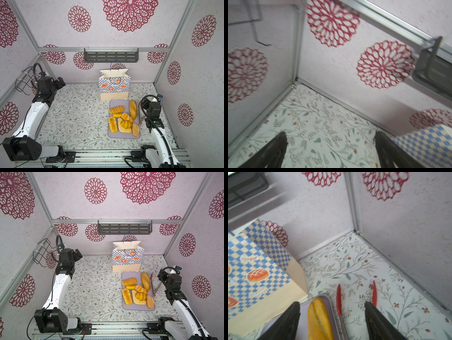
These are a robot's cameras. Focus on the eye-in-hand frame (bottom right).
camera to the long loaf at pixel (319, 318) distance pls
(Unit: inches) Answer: 10.2 in
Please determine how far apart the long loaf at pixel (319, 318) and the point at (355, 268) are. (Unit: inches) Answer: 8.4 in
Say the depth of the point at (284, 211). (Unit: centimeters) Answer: 40.6 cm
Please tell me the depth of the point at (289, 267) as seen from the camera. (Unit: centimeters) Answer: 34.4 cm
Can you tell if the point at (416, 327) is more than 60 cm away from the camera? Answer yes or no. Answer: no
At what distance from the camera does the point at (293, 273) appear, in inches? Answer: 13.4 in
